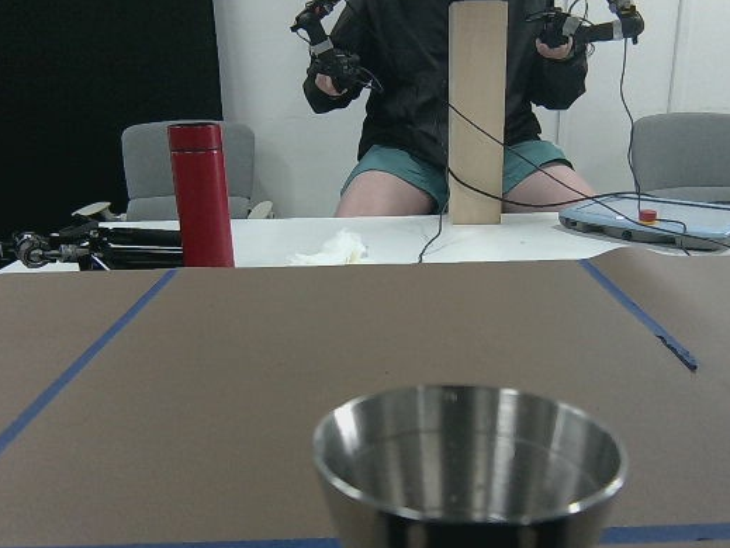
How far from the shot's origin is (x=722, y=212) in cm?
112.9

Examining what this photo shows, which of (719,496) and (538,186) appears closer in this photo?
(719,496)

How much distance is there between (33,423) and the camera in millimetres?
377

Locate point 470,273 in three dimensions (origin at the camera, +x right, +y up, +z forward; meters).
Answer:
(0.100, 0.001, 0.618)

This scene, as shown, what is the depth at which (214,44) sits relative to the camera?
2269 millimetres

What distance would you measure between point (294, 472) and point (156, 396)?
126mm

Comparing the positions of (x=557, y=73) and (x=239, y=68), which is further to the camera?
(x=239, y=68)

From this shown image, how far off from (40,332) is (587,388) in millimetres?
402

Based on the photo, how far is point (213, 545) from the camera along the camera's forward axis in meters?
0.27

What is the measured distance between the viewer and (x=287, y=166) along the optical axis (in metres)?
2.50

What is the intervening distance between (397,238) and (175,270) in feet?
1.88

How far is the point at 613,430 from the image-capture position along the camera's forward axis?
13.49 inches

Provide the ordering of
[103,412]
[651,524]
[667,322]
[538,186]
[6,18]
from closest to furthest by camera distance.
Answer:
[651,524]
[103,412]
[667,322]
[538,186]
[6,18]

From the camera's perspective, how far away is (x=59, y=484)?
320 millimetres

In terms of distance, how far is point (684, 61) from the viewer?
242.5 cm

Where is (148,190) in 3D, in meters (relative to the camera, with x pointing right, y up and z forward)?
(-0.731, 0.282, 2.262)

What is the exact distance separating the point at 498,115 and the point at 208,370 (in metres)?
0.91

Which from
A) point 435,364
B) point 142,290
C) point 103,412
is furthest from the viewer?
point 142,290

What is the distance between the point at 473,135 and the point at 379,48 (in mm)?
528

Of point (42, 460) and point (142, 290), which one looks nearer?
point (42, 460)

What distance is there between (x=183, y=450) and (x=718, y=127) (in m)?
2.26

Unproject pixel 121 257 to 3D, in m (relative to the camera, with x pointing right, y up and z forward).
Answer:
(-0.312, 0.020, 0.860)

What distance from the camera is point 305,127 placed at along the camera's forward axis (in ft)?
8.06
